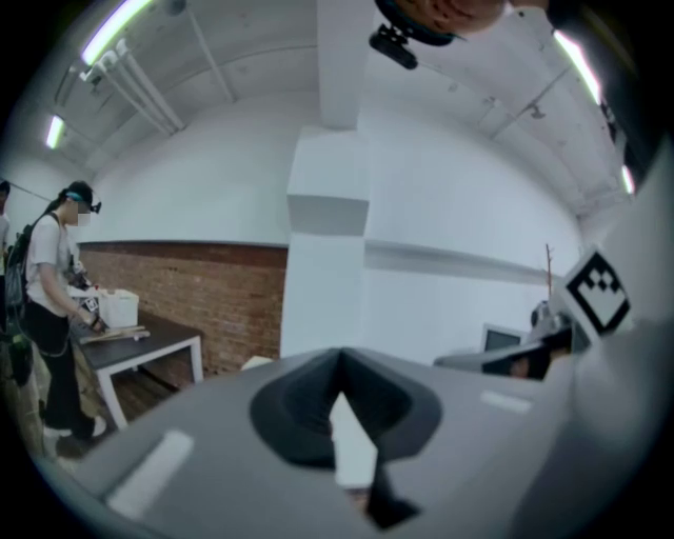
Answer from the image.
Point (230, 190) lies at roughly 91.1 cm from the camera.
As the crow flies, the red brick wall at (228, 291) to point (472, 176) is 217.9 cm.
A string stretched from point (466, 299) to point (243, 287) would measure 163.9 cm.
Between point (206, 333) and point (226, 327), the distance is 19.8 cm.
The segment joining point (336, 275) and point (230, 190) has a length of 94.7 cm.
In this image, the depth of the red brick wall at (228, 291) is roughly 97.1 cm.
